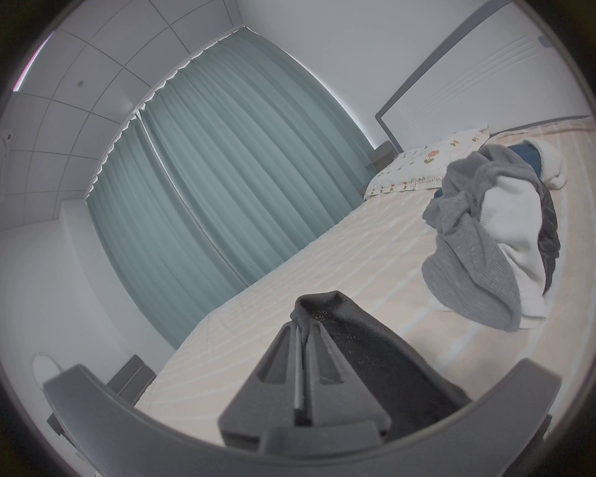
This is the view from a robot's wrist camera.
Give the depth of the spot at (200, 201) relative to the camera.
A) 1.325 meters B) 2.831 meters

A

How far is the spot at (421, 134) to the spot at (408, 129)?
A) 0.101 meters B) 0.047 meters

A

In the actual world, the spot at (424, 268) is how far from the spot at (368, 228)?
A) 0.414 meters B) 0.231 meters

A

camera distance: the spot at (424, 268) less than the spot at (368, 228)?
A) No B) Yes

B

